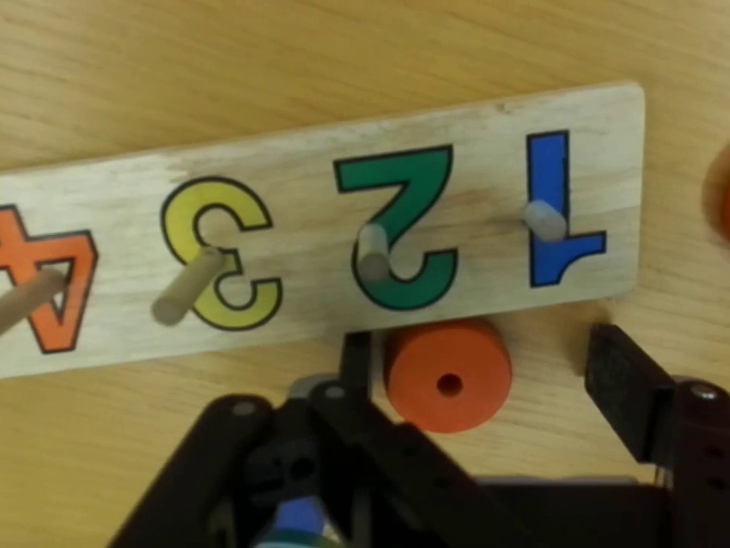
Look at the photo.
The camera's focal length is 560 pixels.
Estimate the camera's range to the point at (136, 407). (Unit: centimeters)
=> 18 centimeters
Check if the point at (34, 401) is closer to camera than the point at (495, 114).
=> No
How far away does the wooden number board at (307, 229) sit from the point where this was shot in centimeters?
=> 14 centimeters
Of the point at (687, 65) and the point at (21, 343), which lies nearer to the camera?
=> The point at (687, 65)
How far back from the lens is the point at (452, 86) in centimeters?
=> 13 centimeters
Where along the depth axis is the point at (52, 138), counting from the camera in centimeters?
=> 14 centimeters
